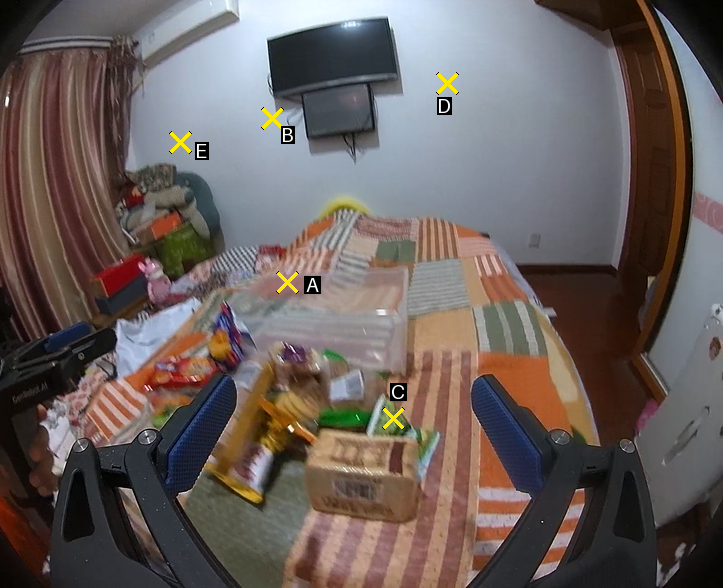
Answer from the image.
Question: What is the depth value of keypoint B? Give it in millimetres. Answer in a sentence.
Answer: The camera depth at keypoint B is 1398 mm.

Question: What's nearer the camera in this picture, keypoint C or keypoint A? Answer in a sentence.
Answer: Of keypoint C and keypoint A, the camera is closer to keypoint C.

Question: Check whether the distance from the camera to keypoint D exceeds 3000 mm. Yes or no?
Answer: No.

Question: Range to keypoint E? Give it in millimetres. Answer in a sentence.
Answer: The estimated depth of keypoint E from the camera is 1495 mm.

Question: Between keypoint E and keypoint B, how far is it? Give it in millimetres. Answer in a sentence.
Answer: The straight-line distance between keypoint B and keypoint E is 761 mm.

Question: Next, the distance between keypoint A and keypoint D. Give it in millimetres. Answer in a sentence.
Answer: The straight-line distance between keypoint A and keypoint D is 1504 mm.

